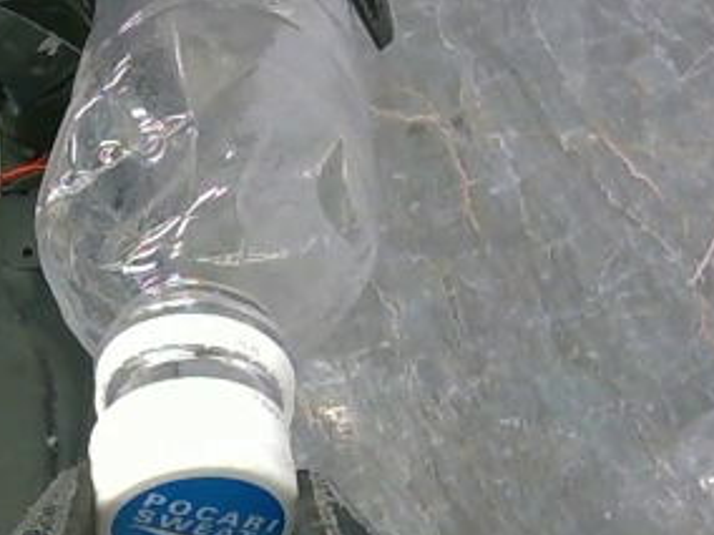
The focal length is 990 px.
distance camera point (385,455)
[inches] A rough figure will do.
About 21 inches
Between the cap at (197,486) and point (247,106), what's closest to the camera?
The cap at (197,486)
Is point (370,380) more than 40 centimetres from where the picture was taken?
Yes
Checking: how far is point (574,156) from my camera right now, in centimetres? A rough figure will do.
About 60 centimetres
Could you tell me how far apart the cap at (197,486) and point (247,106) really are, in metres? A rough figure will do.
About 0.08 metres
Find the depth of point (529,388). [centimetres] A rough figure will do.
About 54 centimetres
